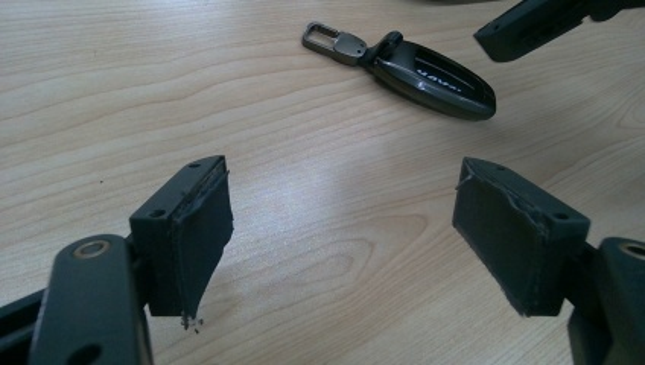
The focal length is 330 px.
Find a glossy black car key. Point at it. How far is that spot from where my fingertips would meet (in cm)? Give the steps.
Where the fingertips would meet: at (337, 168), depth ≈ 10.8 cm
Glossy black car key: at (422, 73), depth ≈ 20.6 cm
Ahead = object depth - fingertip depth = 20.6 - 10.8 = 9.8 cm
Right of the fingertips ≈ 5.7 cm
Down from the fingertips ≈ -6.4 cm
Total distance = sqrt(ahead^2 + right^2 + down^2) = sqrt(9.8^2 + 5.7^2 + (-6.4)^2) = 13.0 cm
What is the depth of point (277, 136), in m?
0.18
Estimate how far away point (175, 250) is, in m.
0.07
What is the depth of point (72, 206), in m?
0.14
